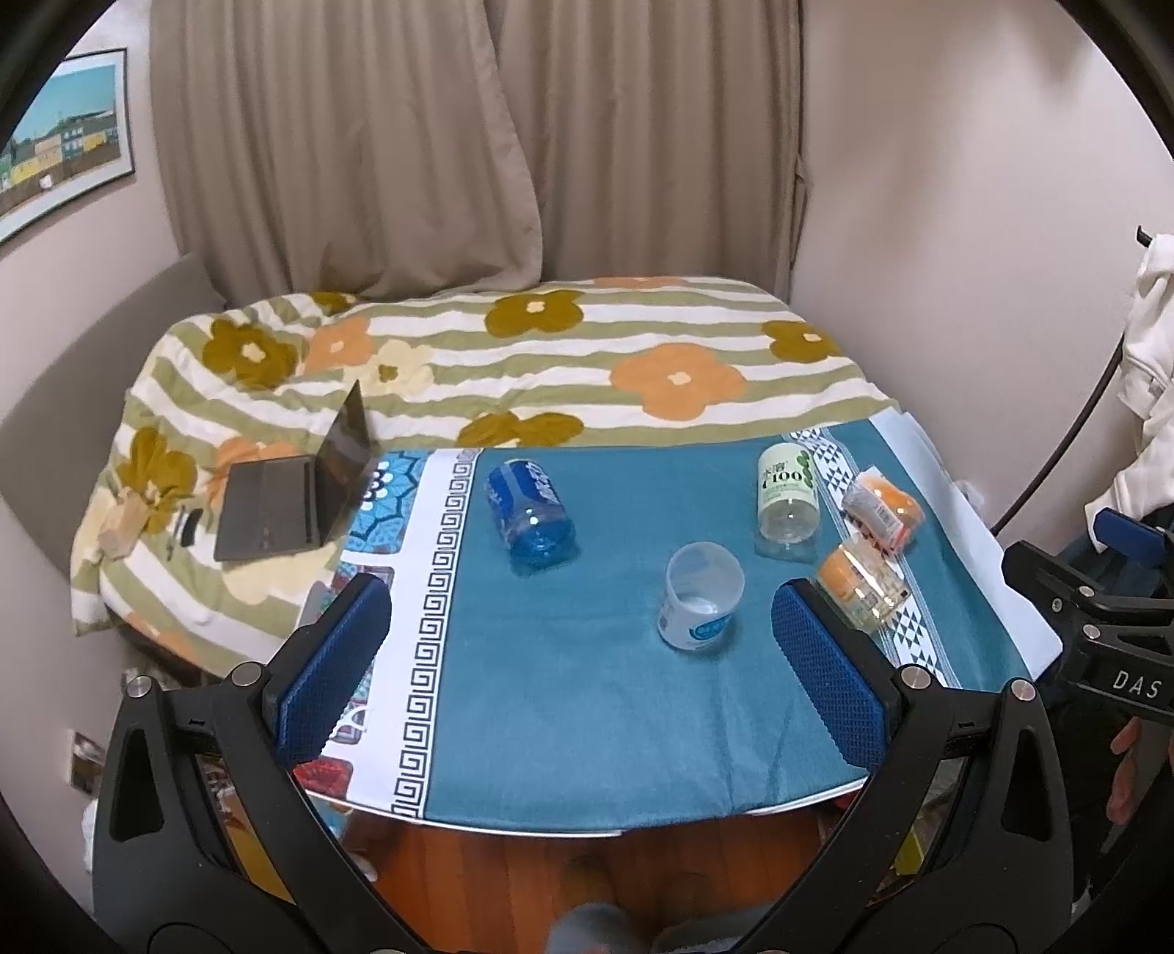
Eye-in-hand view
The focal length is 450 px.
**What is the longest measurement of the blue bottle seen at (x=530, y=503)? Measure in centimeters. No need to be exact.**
About 11 centimeters, I think.

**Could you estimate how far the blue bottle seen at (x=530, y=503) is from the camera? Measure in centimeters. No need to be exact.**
About 41 centimeters from the camera.

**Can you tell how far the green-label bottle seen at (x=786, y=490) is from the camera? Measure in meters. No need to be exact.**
It's about 0.41 meters away.

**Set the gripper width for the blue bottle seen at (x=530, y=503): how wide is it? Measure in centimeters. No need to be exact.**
6 centimeters

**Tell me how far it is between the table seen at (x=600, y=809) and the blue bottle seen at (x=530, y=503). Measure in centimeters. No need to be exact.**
I get 27 centimeters.

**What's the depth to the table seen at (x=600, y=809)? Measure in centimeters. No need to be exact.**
Approximately 26 centimeters.

